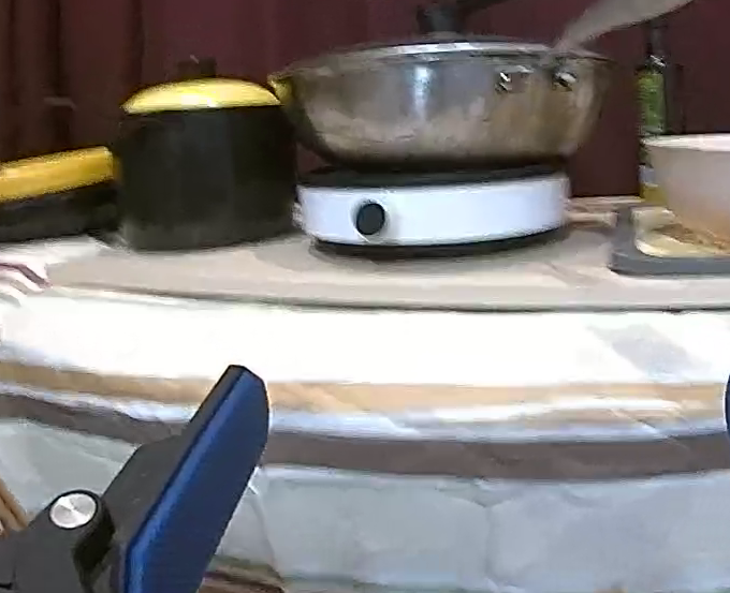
- checking depth order, the spot at [538, 12] or the spot at [148, 528] nearer the camera?
- The spot at [148, 528]
- how far the spot at [538, 12] from the spot at [520, 459]
A rough figure will do.
- About 64 centimetres
- Need depth of the spot at [120, 24] from the camera. A rough figure will do.
- About 102 centimetres
- What depth would a depth sensor at the camera report for the spot at [454, 393]? A rough figure will do.
- About 40 centimetres
- Which is the far one, the spot at [520, 459] or the spot at [525, 90]?
- The spot at [525, 90]
- What depth would a depth sensor at the camera report for the spot at [451, 516]? A rough figure will do.
- About 41 centimetres
- Roughly how far is the spot at [525, 90] from the spot at [451, 516] in the actual scene? A rough figure will do.
- About 30 centimetres
